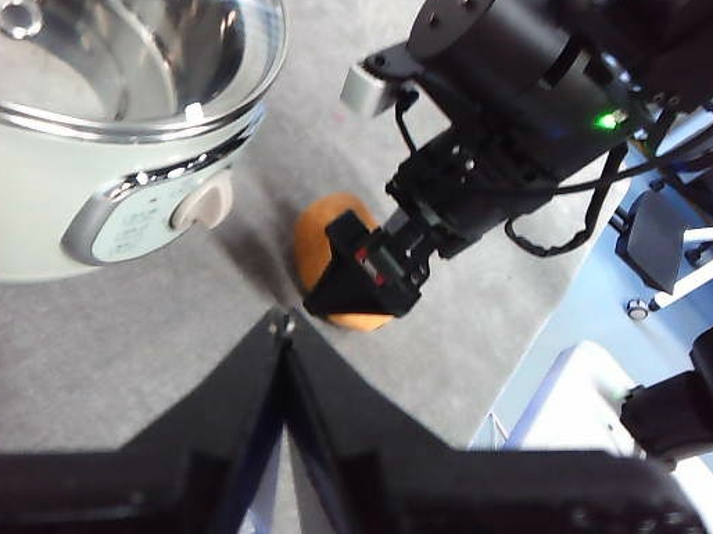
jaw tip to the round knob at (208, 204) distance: 191 millimeters
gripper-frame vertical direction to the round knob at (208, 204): down
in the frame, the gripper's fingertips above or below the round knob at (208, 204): below
